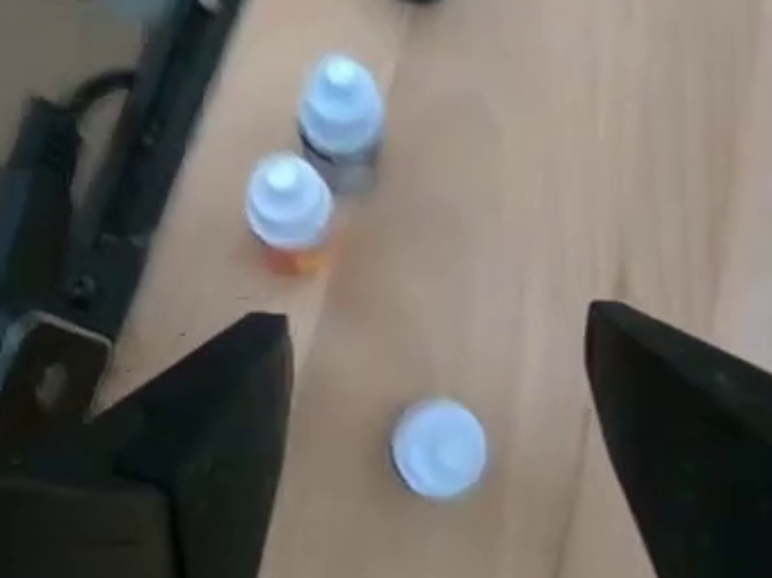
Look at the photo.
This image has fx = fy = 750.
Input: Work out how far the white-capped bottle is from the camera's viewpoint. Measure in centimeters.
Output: 13.2 cm.
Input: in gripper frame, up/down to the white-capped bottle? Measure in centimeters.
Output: 3.2 cm down.
